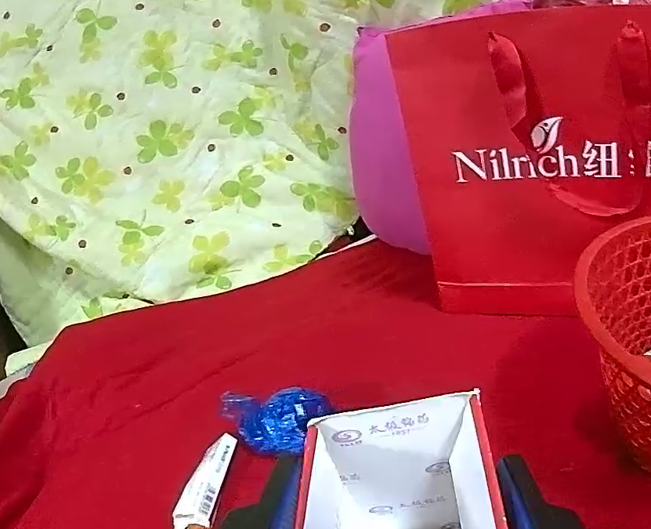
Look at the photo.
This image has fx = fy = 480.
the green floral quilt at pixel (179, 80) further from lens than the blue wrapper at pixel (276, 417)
yes
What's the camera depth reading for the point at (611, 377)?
around 28 centimeters
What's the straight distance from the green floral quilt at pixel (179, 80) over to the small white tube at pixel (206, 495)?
around 92 centimeters
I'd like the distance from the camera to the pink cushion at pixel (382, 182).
around 73 centimeters
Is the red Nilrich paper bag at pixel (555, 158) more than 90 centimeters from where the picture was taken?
no
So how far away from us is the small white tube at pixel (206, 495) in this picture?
around 42 centimeters
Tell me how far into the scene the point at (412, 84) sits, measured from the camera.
around 47 centimeters
